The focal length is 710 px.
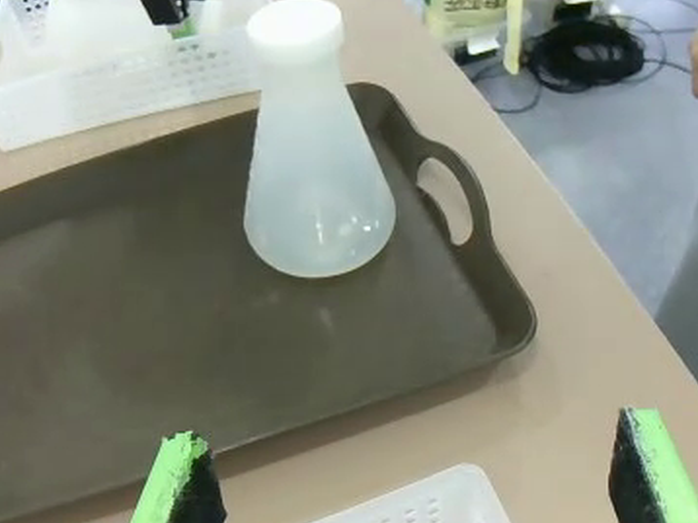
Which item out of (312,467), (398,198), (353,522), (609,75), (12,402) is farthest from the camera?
(609,75)

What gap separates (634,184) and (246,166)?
1463 mm

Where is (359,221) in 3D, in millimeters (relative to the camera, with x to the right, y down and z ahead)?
(7, -26, 457)

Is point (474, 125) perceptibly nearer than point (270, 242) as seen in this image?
No

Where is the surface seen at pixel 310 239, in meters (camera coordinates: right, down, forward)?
(-0.024, -0.014, 0.450)

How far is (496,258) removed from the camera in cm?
44.1

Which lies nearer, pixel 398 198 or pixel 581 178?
pixel 398 198

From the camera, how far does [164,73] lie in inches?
22.50

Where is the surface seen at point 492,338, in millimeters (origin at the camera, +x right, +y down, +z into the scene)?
(89, 48, 429)

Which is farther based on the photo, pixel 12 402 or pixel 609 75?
pixel 609 75

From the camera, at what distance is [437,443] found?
39.1 cm

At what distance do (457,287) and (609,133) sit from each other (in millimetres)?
1621

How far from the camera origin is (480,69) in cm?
209.0

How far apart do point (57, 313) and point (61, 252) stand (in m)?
0.058

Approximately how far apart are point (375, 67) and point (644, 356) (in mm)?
359

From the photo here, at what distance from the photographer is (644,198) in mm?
1712

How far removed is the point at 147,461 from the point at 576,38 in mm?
2058

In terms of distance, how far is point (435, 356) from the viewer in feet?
1.395

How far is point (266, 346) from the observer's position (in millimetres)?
440

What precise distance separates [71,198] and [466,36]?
5.491 feet

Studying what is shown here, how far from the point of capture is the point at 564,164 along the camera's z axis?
71.22 inches

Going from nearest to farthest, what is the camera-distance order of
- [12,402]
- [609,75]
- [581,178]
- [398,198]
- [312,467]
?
1. [312,467]
2. [12,402]
3. [398,198]
4. [581,178]
5. [609,75]

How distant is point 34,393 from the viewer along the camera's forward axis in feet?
1.414
